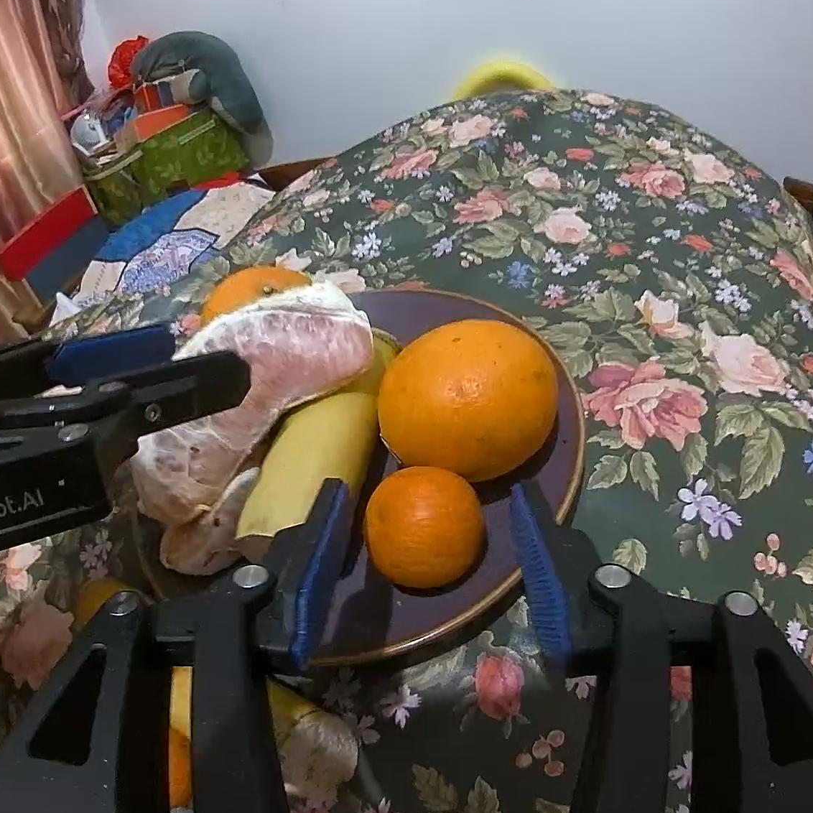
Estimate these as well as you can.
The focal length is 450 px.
Q1. Is a mandarin visible?
A1. yes

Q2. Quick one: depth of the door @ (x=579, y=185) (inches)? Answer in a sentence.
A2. I can't tell, because I don't see any door.

Q3. Where in the image can you see a dark round plate?
A3. (x=566, y=454)

Q4. Looking at this photo, what's the depth of the pomelo segment @ (x=290, y=347) (inches)? Answer in a sentence.
A4. The distance between the lens and the pomelo segment @ (x=290, y=347) is 6.1 inches.

Q5. Give a pixel on the floral-clothed tabletop, and its distance along the optical axis in inches.
A5. (x=691, y=310), 8.7 inches

